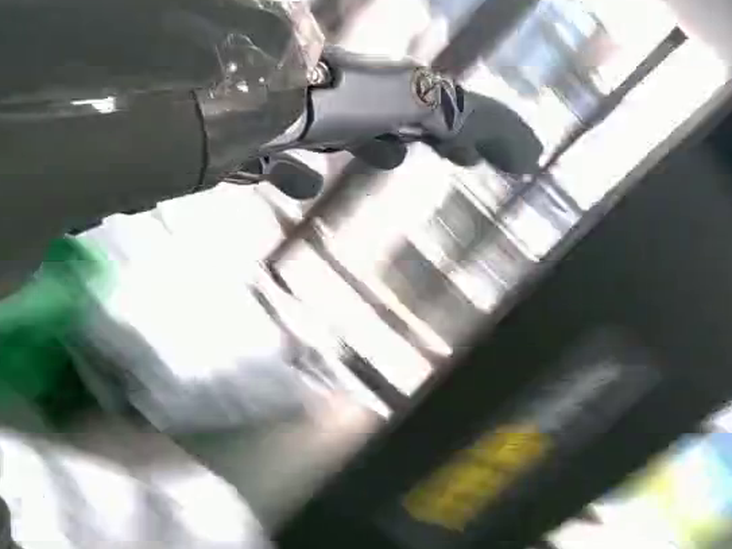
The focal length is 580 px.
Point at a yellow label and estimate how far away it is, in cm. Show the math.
Position in the image: (450, 498)
Edge pixels: (424, 522), (528, 426)
Apparent span = √((528 - 424)² + (522 - 426)²) = 142 px
Real span ≈ 10.1 cm
Distance from the camera = focal length · real span / apparent span = 580 · 10.1 / 142 = 41.3 cm
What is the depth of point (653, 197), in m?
0.342
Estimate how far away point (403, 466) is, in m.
0.399
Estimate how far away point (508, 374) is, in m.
0.375
